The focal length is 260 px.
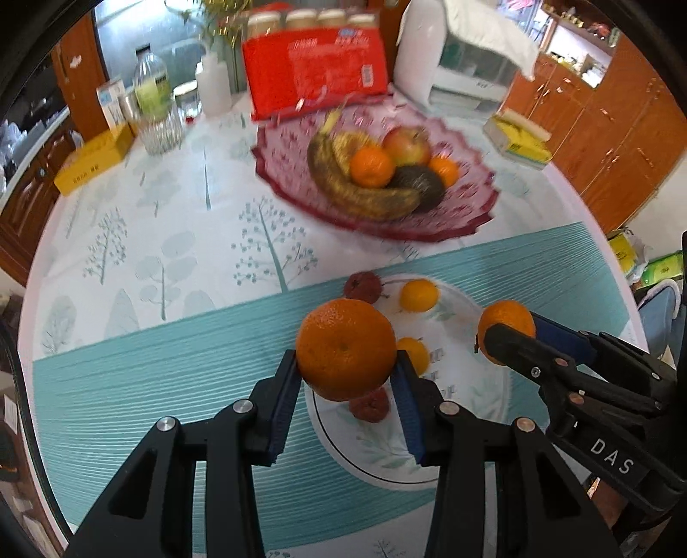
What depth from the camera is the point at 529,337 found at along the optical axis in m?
0.106

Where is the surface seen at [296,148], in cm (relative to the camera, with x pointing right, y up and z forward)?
(-5.6, 17.4, 28.6)

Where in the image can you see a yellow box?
(92, 165)

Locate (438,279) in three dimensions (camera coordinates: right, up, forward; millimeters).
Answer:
(102, 12, 265)

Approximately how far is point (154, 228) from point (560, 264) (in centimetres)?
57.3

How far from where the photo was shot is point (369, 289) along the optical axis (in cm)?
22.4

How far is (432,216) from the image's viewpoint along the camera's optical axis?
0.267 m

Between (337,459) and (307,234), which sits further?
(307,234)

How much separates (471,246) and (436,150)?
5.66 inches

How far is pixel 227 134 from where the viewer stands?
1.152 feet

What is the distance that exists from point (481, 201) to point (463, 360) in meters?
0.165

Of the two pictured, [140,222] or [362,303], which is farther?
[140,222]

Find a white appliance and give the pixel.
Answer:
[455, 65]

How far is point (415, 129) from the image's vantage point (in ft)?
0.903

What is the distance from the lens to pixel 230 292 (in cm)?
23.6

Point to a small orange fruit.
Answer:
[413,352]

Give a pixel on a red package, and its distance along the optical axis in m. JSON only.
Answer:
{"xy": [314, 73], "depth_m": 0.328}

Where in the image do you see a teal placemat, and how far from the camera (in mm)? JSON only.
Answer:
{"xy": [150, 386], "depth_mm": 187}

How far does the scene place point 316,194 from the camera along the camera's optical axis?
10.64 inches

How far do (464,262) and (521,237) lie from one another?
130 mm

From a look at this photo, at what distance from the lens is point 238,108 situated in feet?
1.298

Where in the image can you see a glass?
(160, 134)
